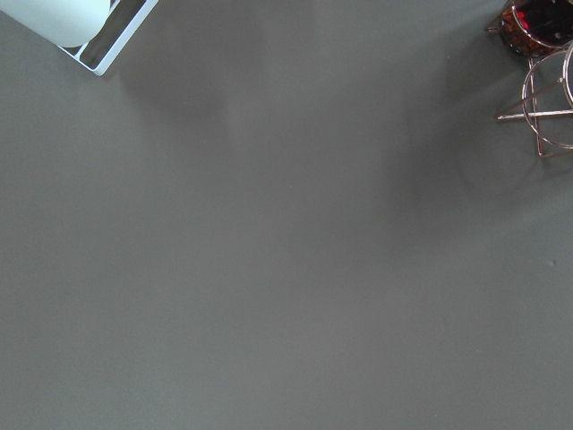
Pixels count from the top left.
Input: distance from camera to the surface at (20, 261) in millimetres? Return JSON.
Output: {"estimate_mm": 419}
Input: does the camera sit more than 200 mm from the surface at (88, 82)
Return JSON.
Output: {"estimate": true}
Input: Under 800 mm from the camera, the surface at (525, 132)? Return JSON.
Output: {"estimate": true}
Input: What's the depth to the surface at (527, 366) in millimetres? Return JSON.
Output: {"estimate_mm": 401}
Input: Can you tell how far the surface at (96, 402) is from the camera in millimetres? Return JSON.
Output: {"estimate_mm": 412}
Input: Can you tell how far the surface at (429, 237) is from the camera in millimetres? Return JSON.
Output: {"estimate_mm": 408}
